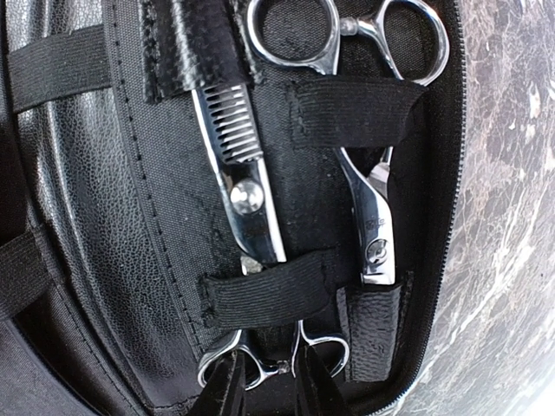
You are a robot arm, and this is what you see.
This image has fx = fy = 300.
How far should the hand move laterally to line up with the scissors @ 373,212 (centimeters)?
2.9 centimeters right, approximately.
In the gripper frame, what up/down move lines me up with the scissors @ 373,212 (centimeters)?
It's 5.1 centimeters up.
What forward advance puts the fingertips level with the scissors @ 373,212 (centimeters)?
The scissors @ 373,212 is 1.0 centimeters ahead.
